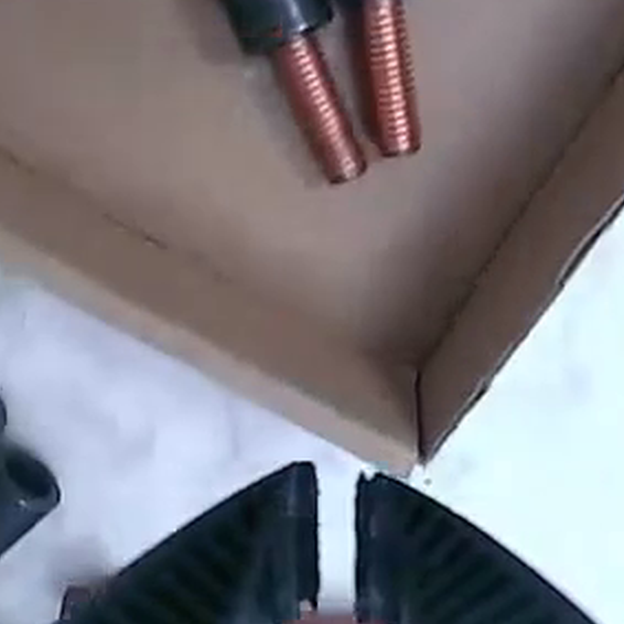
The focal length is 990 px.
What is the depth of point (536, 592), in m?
0.104
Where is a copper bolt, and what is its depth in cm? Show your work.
Location: (300, 69)
Edge pixels: (289, 40), (345, 179)
Size in the image = √((345 - 289)² + (179 - 40)²) = 150 px
Actual size ≈ 2.7 cm
Depth = focal length × actual size / size in the image = 990 × 2.7 / 150 = 17.8 cm
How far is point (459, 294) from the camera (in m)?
0.203
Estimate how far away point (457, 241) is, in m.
0.200
